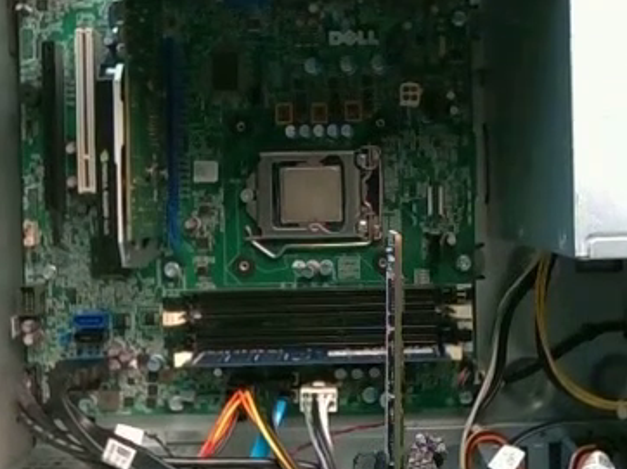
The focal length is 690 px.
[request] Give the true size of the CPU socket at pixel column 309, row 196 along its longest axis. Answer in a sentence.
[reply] The longest visible dimension of the CPU socket at pixel column 309, row 196 is 7.0 cm.
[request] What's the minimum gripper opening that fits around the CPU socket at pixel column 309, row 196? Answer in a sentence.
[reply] The CPU socket at pixel column 309, row 196 measures 4.9 cm across.
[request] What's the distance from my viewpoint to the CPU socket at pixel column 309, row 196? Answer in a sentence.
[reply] From the viewpoint of this photo, the CPU socket at pixel column 309, row 196 is 36.5 cm away.
